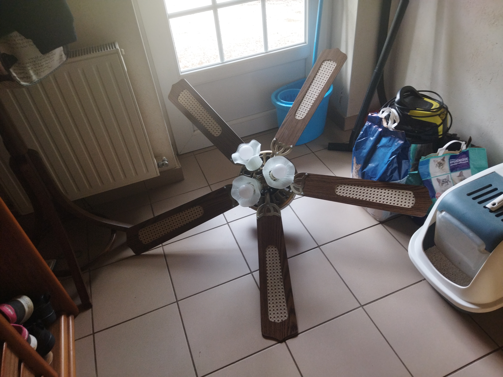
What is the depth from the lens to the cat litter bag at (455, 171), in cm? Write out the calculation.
Edge pixels: (423, 182), (484, 148)
Physical size parallel to the image plane ≈ 30.6 cm
Apparent size = √((484 − 423)² + (182 − 148)²) = 70 px
Focal length ≈ 390 px
Distance = focal length × physical size / apparent size = 390 × 30.6 / 70 = 170.5 cm
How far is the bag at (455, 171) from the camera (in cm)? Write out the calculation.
Edge pixels: (422, 182), (484, 148)
Physical size parallel to the image plane ≈ 30.6 cm
Apparent size = √((484 − 422)² + (182 − 148)²) = 71 px
Distance = focal length × physical size / apparent size = 390 × 30.6 / 71 = 168.1 cm
